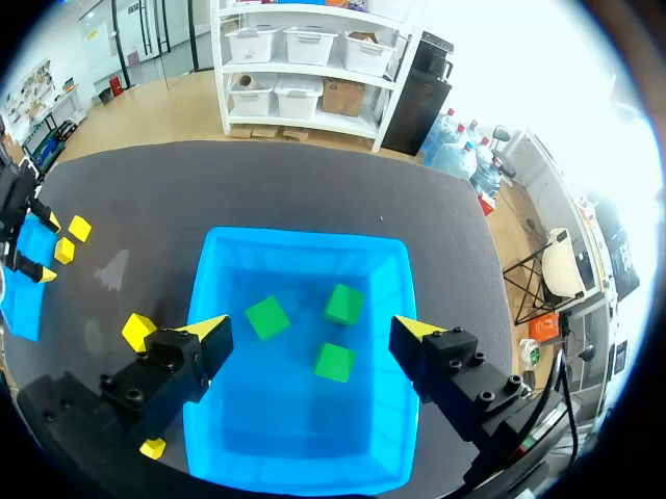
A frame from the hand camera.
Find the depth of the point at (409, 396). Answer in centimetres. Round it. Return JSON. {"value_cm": 12}
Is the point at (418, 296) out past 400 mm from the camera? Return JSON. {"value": false}
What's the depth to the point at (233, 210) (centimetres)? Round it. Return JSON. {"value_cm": 26}
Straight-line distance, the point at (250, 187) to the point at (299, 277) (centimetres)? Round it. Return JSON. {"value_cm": 14}
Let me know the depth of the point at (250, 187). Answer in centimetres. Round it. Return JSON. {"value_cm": 28}
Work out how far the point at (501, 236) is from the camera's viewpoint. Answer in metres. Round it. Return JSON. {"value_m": 1.20}
